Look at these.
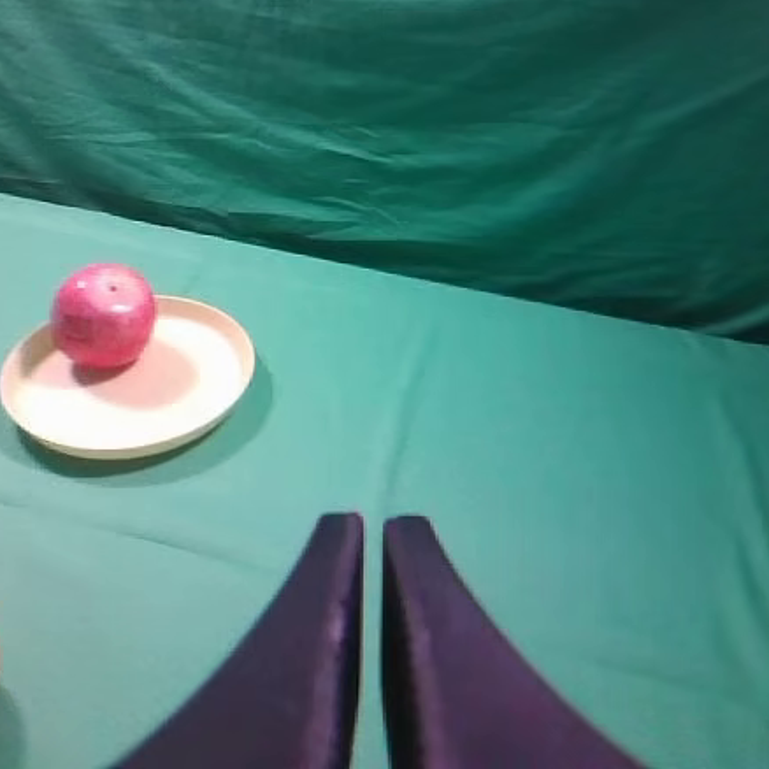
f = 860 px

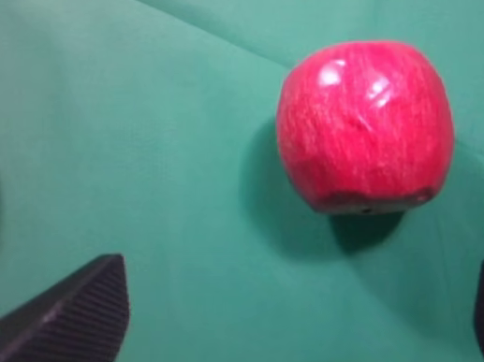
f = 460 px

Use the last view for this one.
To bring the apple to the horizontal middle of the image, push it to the left.
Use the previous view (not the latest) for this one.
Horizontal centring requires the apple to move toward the right.
